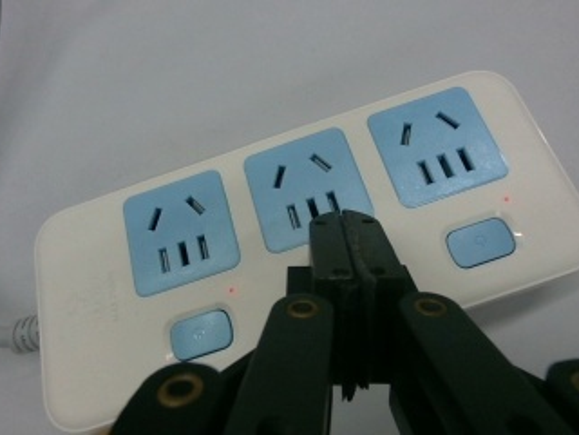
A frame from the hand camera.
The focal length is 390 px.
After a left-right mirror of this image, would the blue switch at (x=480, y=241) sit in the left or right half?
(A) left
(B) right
A

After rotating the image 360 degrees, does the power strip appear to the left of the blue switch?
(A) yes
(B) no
A

